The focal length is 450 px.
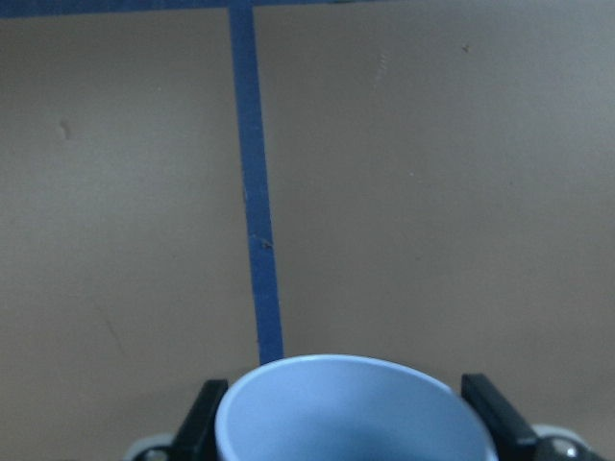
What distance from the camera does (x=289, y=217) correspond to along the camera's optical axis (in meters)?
0.181

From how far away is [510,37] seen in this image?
18.7 centimetres

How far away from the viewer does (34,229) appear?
17.4 centimetres

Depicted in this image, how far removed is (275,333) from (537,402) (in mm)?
116

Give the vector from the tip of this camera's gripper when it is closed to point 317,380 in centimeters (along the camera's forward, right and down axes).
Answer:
(1.8, -0.9, 0.2)

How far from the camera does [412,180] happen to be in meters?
0.185

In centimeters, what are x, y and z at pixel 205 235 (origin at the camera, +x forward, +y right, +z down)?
(17.9, -4.1, 0.1)

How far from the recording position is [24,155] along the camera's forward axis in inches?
6.82

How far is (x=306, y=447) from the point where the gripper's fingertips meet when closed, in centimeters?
3.1

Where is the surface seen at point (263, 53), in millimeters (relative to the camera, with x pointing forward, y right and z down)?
(179, -18, -72)

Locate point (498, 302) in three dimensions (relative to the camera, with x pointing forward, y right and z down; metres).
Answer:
(0.188, 0.080, 0.029)

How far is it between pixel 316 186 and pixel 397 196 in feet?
0.110

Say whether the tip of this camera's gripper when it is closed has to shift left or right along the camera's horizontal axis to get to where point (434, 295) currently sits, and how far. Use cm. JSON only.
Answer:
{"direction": "right", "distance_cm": 4.0}

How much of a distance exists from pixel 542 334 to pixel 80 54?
0.221 m

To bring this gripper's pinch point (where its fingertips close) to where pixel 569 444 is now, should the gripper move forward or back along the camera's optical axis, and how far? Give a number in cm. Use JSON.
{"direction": "back", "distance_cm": 5.8}

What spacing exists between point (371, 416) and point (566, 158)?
5.32 inches

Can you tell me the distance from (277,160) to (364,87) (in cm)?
4.7

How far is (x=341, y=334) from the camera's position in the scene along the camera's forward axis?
0.601 feet

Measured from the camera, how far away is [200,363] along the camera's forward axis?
0.179 meters

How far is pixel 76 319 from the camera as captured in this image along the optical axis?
17.5 cm

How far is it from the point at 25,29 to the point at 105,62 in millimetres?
33

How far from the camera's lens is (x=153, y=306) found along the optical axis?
0.178 metres
